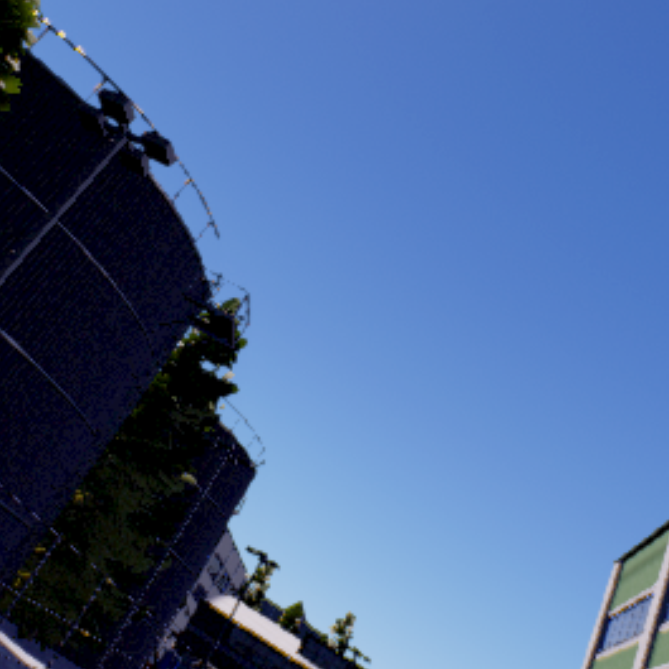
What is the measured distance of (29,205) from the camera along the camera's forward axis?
68.2 ft

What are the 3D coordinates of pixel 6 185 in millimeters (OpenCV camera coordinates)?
(-8652, -4031, 20385)

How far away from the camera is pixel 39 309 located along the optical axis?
844 inches

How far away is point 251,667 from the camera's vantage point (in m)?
77.6

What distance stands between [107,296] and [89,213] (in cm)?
255

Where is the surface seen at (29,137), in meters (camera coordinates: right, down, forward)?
(-8.25, -5.40, 20.68)

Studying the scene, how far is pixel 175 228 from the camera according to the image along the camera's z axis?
2479cm

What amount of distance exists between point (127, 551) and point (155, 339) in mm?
12000

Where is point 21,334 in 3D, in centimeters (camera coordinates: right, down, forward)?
(-830, -20, 2120)

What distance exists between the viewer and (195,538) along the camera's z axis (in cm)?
4343

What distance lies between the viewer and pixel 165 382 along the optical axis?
120 ft

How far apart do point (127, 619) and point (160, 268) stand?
1571 centimetres

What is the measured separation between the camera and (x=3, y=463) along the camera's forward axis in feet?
72.0

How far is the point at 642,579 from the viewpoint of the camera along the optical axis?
112ft

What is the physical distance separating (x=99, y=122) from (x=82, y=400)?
9.76 metres

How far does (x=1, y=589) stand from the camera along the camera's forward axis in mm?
23980
